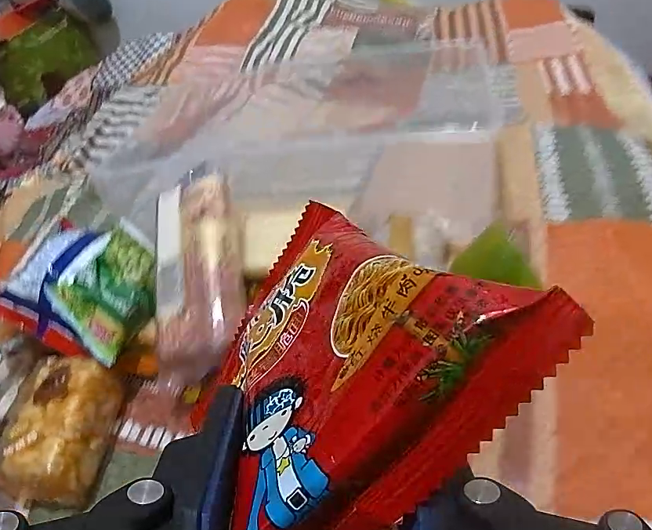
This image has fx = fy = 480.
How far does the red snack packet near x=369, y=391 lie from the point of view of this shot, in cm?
8 centimetres
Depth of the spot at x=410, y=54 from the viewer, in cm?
64 centimetres
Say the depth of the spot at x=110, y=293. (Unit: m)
0.23 metres
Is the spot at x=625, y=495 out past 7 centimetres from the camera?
Yes
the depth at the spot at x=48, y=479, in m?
0.17 metres
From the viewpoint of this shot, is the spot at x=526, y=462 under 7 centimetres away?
No
